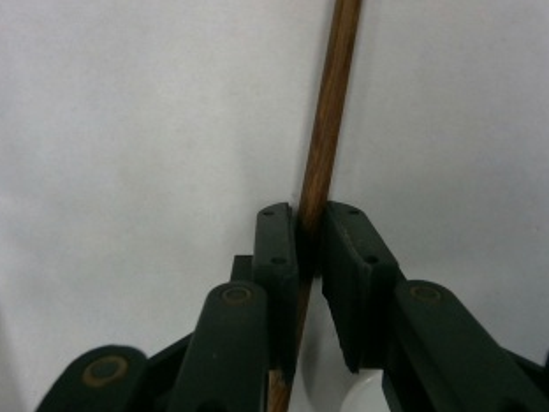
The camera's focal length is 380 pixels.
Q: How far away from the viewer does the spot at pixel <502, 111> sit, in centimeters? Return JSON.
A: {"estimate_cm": 10.2}
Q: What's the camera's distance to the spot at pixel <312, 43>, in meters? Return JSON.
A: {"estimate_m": 0.100}
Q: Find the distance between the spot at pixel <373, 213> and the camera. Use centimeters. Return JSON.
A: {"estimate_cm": 10.8}
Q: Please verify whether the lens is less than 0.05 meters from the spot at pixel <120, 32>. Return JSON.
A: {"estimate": false}
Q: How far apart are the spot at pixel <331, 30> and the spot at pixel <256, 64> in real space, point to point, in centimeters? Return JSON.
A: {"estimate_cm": 2.1}
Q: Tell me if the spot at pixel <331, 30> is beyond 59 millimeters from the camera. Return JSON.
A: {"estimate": true}
